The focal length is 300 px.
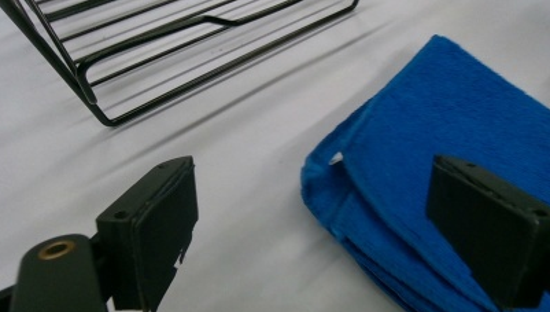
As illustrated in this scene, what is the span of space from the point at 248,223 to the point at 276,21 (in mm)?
155

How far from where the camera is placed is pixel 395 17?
0.237 meters

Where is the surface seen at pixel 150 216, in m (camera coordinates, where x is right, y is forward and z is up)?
(-0.028, 0.067, -0.014)

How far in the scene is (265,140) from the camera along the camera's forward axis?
174mm

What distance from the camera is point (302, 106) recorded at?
18.7 cm

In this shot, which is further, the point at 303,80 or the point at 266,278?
the point at 303,80

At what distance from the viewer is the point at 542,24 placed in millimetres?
246

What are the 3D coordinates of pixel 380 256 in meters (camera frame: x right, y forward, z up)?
(0.049, 0.137, -0.047)

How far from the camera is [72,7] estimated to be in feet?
0.707

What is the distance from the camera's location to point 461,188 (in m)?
0.081

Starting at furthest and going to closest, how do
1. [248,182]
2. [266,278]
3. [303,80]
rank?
[303,80]
[248,182]
[266,278]

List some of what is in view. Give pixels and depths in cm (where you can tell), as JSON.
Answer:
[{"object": "wire rack", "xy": [161, 51]}, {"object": "towel", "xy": [458, 113], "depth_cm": 18.0}]

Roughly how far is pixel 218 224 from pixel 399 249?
3.48 inches

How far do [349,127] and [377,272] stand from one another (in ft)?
0.250

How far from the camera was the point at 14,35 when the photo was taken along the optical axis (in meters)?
0.200

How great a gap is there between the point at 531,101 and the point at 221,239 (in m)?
0.208

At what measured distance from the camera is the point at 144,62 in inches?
7.71

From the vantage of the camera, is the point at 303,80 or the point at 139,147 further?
the point at 303,80
